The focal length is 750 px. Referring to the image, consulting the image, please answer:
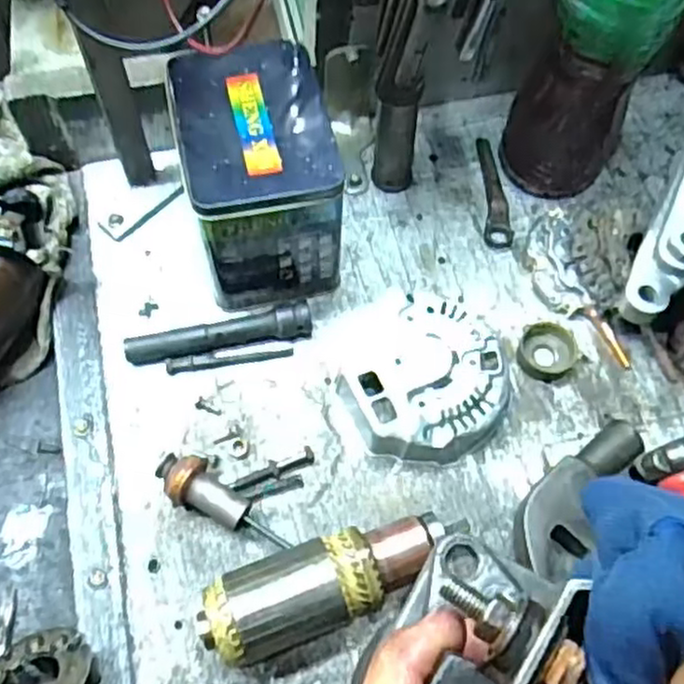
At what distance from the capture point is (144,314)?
21.10 inches

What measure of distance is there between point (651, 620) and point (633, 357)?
1.228 feet

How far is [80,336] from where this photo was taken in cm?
53.7

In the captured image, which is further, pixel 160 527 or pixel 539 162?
pixel 539 162

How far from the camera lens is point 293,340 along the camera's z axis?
52.4cm

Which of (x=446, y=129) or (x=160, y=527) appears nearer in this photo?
(x=160, y=527)

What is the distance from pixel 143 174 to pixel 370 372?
0.25m

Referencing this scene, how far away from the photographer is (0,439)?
0.52 m

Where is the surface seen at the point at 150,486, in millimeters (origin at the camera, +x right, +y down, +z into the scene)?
(-123, 93, 479)

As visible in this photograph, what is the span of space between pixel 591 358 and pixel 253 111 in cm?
28.7

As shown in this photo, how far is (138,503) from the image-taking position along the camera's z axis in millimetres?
475

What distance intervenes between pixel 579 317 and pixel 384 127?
196mm

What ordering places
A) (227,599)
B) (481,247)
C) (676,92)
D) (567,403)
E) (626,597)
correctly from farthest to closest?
(676,92) → (481,247) → (567,403) → (227,599) → (626,597)

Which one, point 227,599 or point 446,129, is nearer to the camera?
point 227,599

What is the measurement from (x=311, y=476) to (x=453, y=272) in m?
0.19

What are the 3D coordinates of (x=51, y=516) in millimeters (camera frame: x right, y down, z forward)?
(-194, 116, 497)

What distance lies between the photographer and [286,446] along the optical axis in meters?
0.49

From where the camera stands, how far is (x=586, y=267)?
51.9 centimetres

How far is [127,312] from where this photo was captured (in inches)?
21.11

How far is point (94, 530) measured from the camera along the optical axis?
1.546 ft

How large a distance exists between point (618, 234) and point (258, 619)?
347 millimetres

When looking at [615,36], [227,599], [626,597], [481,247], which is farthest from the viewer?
[481,247]

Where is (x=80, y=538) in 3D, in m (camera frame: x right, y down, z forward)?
(-0.164, 0.124, 0.469)
